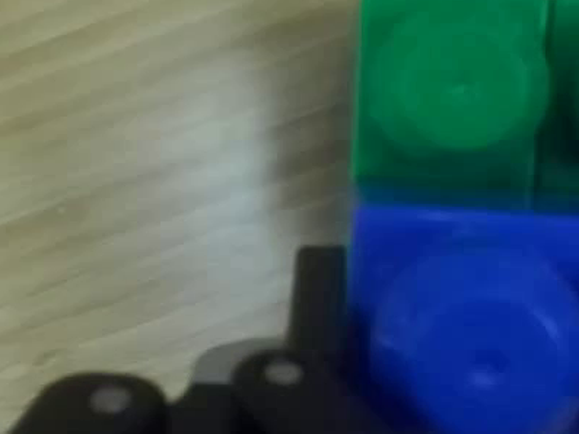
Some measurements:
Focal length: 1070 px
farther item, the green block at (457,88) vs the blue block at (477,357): The green block
